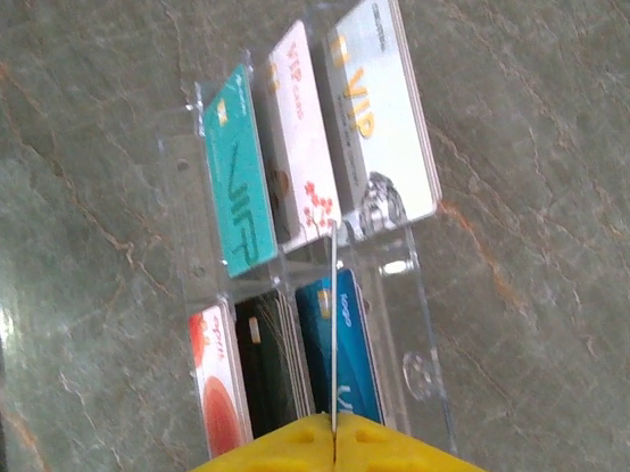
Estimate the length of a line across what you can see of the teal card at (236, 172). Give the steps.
Actual span ≈ 8.5 cm
Opposite edges: (222, 89), (252, 266)
Span in pixels = √((252 − 222)² + (266 − 89)²) = 180 px
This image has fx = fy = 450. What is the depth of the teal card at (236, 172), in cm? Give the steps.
Distance = focal length × actual span ÷ span in pixels = 450 × 8.5 ÷ 180 = 21.2 cm
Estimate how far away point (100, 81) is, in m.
0.25
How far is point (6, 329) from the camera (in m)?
0.23
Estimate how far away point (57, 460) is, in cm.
22.5
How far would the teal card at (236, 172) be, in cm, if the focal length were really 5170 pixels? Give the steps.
Distance = focal length × actual span ÷ span in pixels = 5170 × 8.5 ÷ 180 = 244.1 cm
